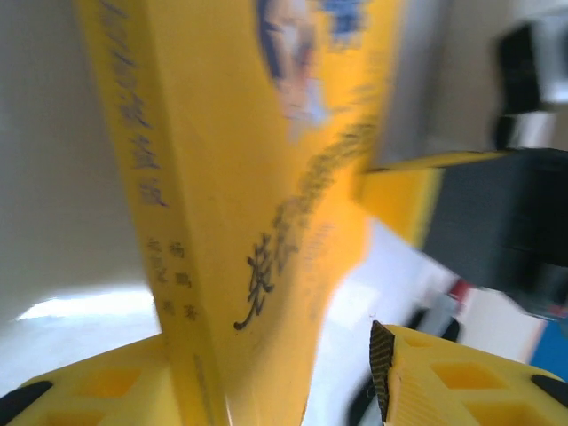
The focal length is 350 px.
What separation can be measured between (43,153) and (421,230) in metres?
0.134

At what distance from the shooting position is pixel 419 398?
0.062m

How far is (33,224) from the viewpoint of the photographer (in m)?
0.085

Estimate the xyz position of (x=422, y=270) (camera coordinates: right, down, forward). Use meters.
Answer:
(0.142, 0.059, 0.358)

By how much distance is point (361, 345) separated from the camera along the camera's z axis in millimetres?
291

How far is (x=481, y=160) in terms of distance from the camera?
0.453ft

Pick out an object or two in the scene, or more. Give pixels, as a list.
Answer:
- book [249, 177]

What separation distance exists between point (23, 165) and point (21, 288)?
3.2 cm

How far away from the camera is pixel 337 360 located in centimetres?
26.1

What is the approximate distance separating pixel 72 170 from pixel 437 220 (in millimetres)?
132

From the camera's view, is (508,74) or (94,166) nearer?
(94,166)

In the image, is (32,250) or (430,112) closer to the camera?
(32,250)

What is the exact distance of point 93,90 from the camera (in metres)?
0.085

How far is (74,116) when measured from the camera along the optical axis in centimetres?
8.4

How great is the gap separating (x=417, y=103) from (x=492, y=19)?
62mm

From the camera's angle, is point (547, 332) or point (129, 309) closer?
point (129, 309)

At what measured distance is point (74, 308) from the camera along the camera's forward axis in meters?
0.099

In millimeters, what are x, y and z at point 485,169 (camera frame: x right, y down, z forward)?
(80, -17, 138)
